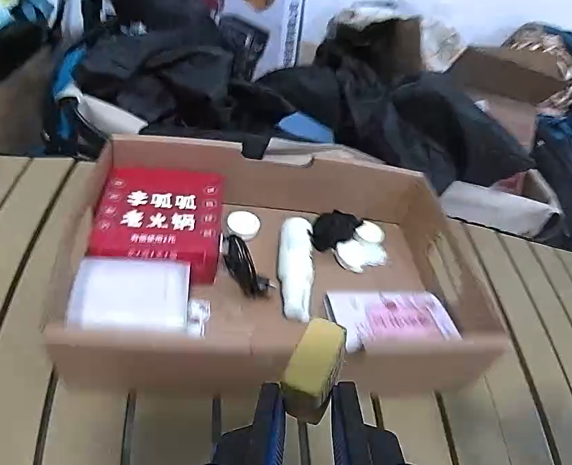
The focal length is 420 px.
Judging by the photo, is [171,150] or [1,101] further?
[1,101]

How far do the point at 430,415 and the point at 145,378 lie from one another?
0.212m

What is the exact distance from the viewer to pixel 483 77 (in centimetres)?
56.5

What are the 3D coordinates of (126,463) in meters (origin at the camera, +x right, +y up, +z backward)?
(-0.100, -0.138, -0.218)

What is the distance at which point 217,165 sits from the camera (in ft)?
1.256

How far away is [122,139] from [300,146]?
22.2cm

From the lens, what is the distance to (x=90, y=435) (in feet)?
0.736

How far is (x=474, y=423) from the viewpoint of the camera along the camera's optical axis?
0.955 ft

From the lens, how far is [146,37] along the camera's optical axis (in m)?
0.531

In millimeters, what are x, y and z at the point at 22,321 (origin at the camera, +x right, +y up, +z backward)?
(-201, -61, -271)

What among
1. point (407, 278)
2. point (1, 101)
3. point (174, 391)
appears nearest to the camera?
point (174, 391)

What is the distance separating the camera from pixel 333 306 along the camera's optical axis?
32.7 cm

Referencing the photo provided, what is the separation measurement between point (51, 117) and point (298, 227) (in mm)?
388

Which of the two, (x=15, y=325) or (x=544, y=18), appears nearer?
(x=15, y=325)

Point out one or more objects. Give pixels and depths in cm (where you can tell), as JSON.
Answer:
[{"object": "small yellow sponge block", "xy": [313, 362], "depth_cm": 11.3}, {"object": "white packet", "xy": [128, 297], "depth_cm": 26.5}, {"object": "white bottle", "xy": [296, 269], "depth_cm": 33.8}, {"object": "red carton", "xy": [159, 224], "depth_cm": 33.0}, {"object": "black cable", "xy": [245, 266]}, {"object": "pink leaflet", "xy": [396, 317], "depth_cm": 32.8}]

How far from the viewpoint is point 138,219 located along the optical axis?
32.8 centimetres

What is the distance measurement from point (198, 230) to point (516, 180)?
0.582 metres

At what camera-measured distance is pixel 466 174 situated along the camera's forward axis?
51.3cm
